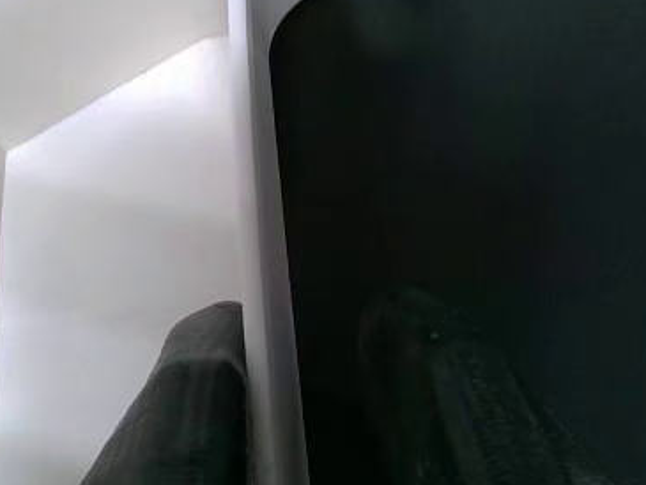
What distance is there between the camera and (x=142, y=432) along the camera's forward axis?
68 millimetres

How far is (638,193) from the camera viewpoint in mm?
116

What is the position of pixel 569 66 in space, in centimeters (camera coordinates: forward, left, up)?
(12.7, -4.1, 3.0)

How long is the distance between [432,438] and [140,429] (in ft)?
0.093

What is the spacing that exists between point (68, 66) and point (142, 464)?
88 mm

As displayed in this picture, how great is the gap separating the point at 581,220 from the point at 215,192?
60 millimetres

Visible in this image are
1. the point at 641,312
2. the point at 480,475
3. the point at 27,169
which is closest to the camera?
the point at 480,475

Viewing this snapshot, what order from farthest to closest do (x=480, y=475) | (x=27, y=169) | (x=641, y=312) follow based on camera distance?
1. (x=27, y=169)
2. (x=641, y=312)
3. (x=480, y=475)

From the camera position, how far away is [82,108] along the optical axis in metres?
0.139

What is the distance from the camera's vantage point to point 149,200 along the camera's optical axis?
13.0 cm

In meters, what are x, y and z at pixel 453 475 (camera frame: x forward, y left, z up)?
(0.064, -0.011, -0.021)

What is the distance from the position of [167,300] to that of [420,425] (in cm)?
6.1

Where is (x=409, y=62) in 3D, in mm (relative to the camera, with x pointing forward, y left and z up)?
(131, -15, 32)

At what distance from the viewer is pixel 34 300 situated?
12.3cm

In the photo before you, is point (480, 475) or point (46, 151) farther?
point (46, 151)

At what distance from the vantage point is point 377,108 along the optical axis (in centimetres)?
12.8

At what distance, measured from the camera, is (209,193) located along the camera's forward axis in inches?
5.04

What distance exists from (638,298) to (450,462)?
0.184ft

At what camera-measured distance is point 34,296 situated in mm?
123

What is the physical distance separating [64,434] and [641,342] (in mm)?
88

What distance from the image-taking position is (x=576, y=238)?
0.373ft

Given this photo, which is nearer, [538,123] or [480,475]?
[480,475]
